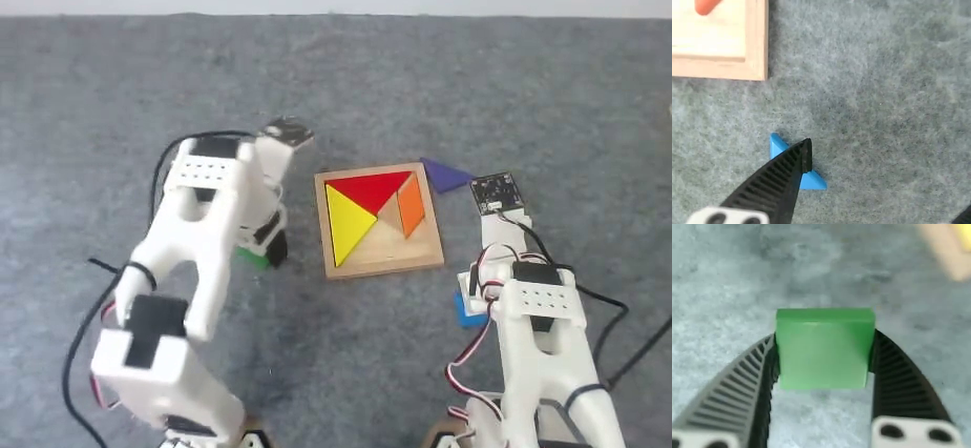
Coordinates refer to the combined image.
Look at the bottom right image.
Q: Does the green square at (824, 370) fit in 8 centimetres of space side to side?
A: Yes
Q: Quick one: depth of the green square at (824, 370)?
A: About 12.2 centimetres
